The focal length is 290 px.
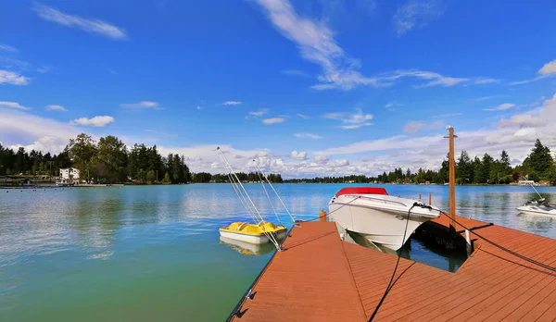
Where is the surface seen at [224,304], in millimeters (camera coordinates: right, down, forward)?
(-1411, 3816, 7586)

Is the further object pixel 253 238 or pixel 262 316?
pixel 253 238

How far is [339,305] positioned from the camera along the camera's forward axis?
524 cm

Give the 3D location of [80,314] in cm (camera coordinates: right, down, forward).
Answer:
(-488, 378, 707)

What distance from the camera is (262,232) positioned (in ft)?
44.0

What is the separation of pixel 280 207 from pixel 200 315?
27.4 meters

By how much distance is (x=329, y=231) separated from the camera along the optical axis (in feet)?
43.1

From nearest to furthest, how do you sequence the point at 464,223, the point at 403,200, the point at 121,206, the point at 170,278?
the point at 170,278, the point at 403,200, the point at 464,223, the point at 121,206

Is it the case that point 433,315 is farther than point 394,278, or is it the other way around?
point 394,278

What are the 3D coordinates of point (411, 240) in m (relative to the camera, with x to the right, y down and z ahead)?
(7.74, 4.58, 16.56)

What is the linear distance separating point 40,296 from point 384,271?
957cm

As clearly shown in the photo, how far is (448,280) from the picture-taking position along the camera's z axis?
22.5 feet

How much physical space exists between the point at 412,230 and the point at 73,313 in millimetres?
11285

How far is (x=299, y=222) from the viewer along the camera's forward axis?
1605 cm

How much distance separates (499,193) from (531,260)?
2565 inches

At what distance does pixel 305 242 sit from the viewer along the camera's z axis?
1101 cm

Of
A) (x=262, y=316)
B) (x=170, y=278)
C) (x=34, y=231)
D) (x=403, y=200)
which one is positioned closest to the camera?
(x=262, y=316)

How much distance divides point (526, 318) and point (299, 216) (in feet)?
70.9

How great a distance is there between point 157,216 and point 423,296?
76.8 feet

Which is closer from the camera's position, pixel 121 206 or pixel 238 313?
pixel 238 313

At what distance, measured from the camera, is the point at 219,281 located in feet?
30.6

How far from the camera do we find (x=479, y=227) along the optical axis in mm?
13688

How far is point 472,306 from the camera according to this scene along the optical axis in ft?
17.8
